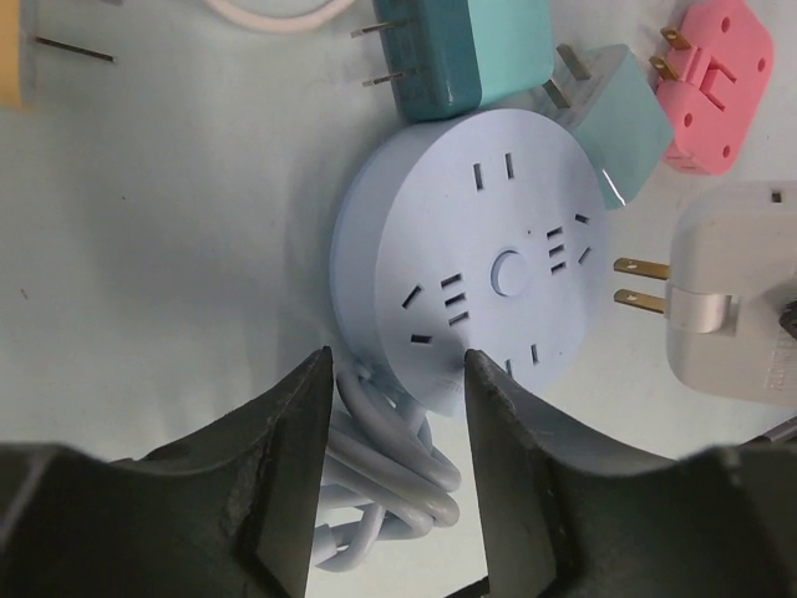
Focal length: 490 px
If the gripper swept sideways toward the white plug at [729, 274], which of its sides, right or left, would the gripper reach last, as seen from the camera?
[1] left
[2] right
[2] right
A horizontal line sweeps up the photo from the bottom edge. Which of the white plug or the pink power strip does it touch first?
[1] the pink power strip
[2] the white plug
[2] the white plug
